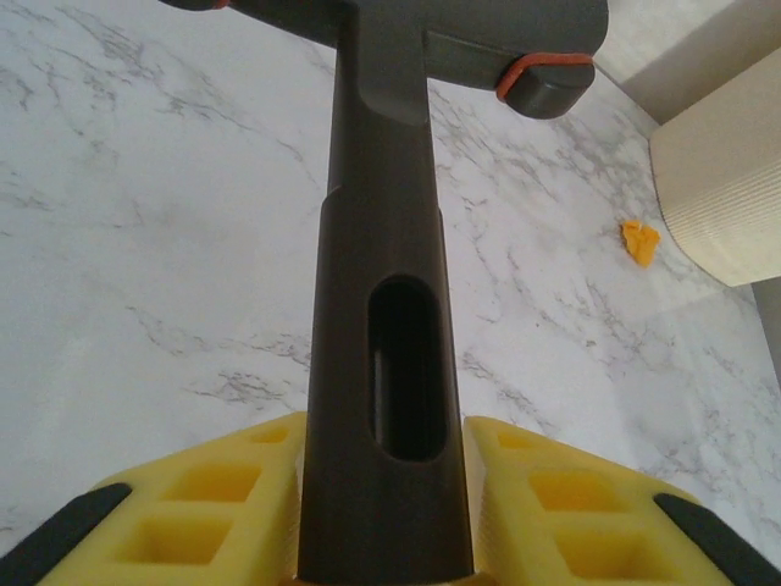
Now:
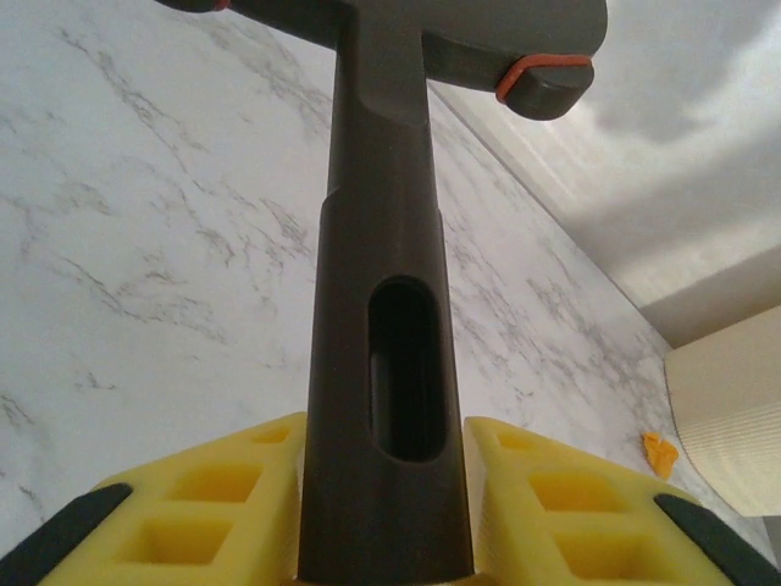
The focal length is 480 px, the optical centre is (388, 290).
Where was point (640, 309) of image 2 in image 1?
[620, 84]
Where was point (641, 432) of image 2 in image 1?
[619, 222]
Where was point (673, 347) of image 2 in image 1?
[659, 123]
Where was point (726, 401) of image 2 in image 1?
[716, 170]
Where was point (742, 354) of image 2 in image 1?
[736, 113]
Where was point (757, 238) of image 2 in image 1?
out of view
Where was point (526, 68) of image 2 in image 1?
moved
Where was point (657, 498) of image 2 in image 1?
on the gripper
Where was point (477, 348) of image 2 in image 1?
hidden
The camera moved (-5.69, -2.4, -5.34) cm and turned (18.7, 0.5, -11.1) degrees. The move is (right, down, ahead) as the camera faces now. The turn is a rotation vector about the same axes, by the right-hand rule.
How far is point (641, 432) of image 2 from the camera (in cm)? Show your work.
Same point in image 1: (619, 222)
Lens distortion: small
With the camera's turn undone = (619, 222) rotated by (-18.7, -0.5, 11.1) degrees = (613, 426)
Shift in x = 613 - 641 = -28 px
Pixels from centre = 613 - 388 = 225 px
Depth = (focal length · move right - pixels from centre · move ahead) / shift = (480 · (-5.69) - 225 · (-5.34)) / (-28) = (-2731.2 - (-1201.5)) / (-28) = -1529.7 / (-28) = 54.6 cm
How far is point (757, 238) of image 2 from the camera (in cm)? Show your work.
Same point in image 1: out of view, so can't triangulate
Depth by eye ≈ 61.2 cm
